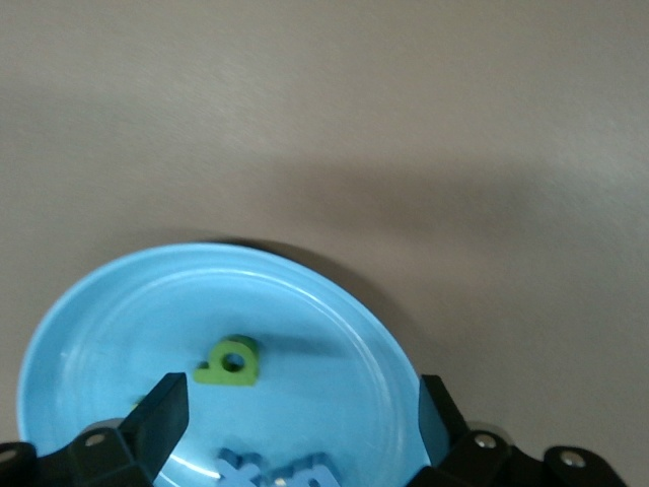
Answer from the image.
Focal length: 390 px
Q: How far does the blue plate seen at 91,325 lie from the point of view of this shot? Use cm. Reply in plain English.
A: The blue plate seen at 91,325 is at a depth of 19 centimetres.
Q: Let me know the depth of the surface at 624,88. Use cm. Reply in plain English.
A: The z-distance from the camera to the surface at 624,88 is 17 centimetres.
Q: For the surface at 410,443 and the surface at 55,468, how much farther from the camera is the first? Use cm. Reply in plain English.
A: The extra depth of the surface at 410,443 over the surface at 55,468 is 9 centimetres.
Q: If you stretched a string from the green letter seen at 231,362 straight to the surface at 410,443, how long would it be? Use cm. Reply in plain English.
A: The straight-line distance between the green letter seen at 231,362 and the surface at 410,443 is 10 centimetres.
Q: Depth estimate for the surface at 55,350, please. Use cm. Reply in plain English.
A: The surface at 55,350 sits 19 centimetres from the camera.
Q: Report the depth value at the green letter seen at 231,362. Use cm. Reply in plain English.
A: From the lens, the green letter seen at 231,362 is about 20 centimetres away.
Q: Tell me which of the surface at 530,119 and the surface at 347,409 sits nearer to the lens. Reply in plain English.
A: Of the surface at 530,119 and the surface at 347,409, the lower depth value goes to the surface at 530,119.
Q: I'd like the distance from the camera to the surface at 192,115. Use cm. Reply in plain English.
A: Looking through the camera, the surface at 192,115 is about 18 centimetres away.
